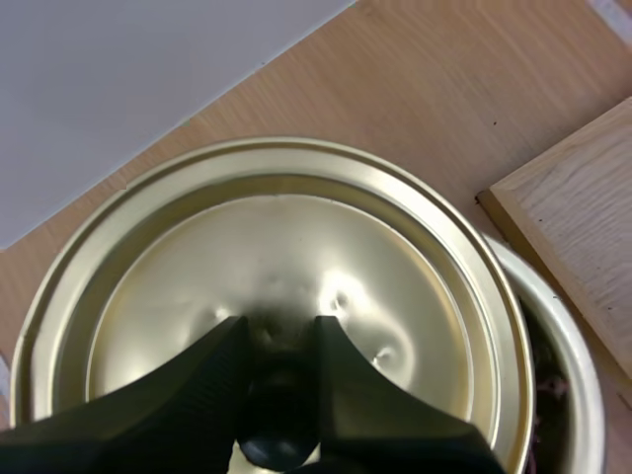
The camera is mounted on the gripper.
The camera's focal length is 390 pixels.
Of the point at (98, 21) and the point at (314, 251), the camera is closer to the point at (314, 251).
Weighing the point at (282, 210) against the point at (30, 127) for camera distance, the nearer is the point at (282, 210).
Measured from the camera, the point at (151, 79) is 261 mm away.
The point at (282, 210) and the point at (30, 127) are 238 mm apart.
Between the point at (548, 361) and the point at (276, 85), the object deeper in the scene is the point at (276, 85).
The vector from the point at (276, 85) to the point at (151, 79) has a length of 87 mm.
